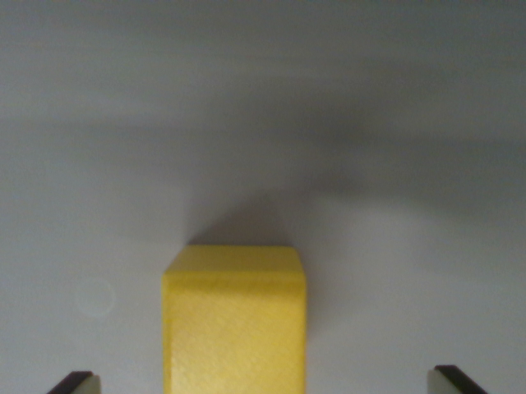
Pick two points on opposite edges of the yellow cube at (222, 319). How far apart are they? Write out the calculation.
Physical span ≈ 4.4 cm
Opposite edges: (163, 319), (305, 319)
Span in pixels = 305 - 163 = 142 px
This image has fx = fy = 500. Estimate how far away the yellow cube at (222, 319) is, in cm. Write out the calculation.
Distance = focal length × physical span / span in pixels = 500 × 4.4 / 142 = 15.5 cm
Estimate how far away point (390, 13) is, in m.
0.185
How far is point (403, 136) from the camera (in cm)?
19.2
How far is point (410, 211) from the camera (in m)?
0.196
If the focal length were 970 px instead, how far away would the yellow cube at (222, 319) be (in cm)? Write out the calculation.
Distance = focal length × physical span / span in pixels = 970 × 4.4 / 142 = 30.1 cm
